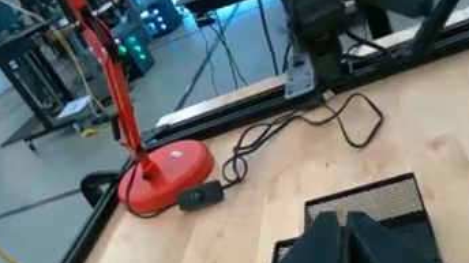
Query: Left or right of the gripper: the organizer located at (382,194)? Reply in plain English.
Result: To grasp the organizer located at (382,194), the jaws have to slide right.
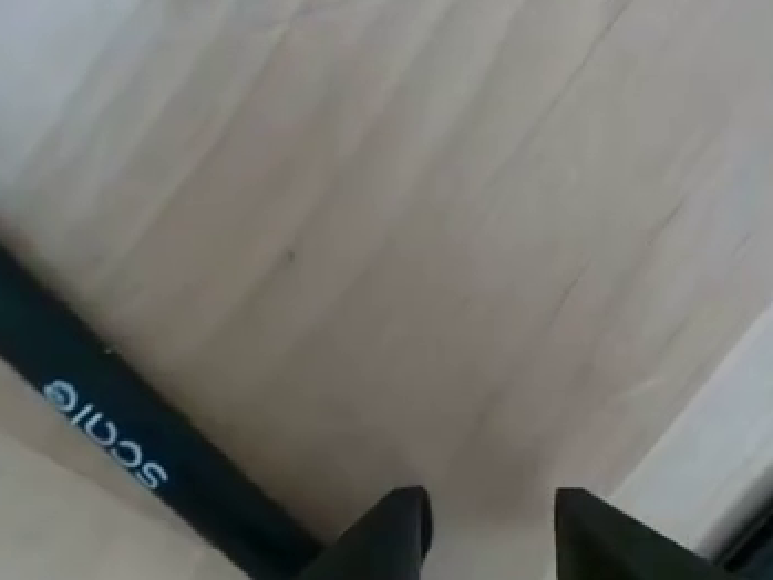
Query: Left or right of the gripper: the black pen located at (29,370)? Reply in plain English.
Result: To grasp the black pen located at (29,370), the jaws have to slide left.
